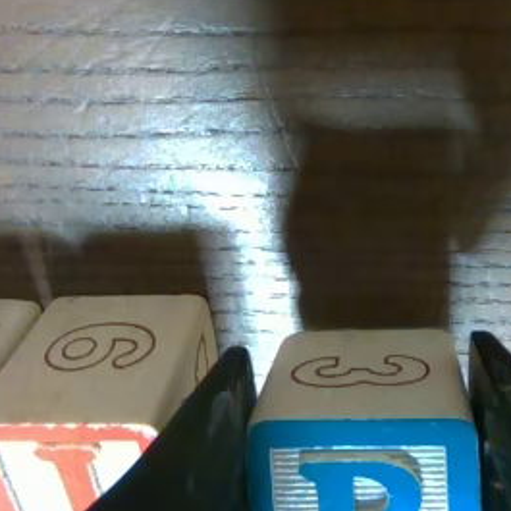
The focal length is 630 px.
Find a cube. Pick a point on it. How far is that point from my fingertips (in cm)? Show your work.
Where the fingertips would meet: pixel (343, 394), depth ~ 9.5 cm
Cube: pixel (361, 427), depth ~ 7.8 cm
Ahead = object depth - fingertip depth = 7.8 - 9.5 = -1.7 cm
Right of the fingertips ~ 0.2 cm
Down from the fingertips ~ -0.2 cm
Straight-line distance = sqrt(ahead**2 + right**2 + down**2) = sqrt((-1.7)**2 + 0.2**2 + (-0.2)**2) = 1.7 cm
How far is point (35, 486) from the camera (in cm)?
9.4
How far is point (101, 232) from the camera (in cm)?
11.0
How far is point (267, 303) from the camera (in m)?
0.115
